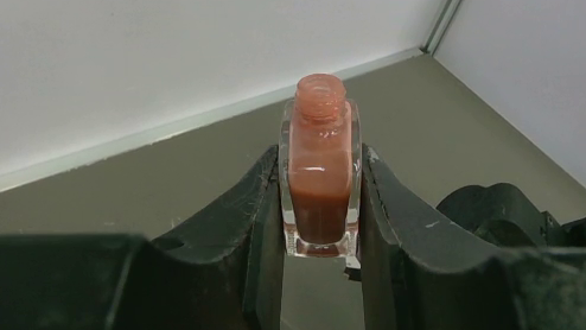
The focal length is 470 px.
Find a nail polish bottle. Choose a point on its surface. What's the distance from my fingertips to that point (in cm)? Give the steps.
Where the fingertips would meet: at (322, 156), depth ~ 14.9 cm
Nail polish bottle: at (319, 144), depth ~ 11.4 cm
Ahead = object depth - fingertip depth = 11.4 - 14.9 = -3.5 cm
Right of the fingertips ~ -0.1 cm
Down from the fingertips ~ -0.8 cm
Total distance = sqrt(ahead**2 + right**2 + down**2) = sqrt((-3.5)**2 + (-0.1)**2 + (-0.8)**2) = 3.6 cm
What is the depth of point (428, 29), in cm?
97.7
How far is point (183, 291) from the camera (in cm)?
4.6
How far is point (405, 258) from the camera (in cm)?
6.7
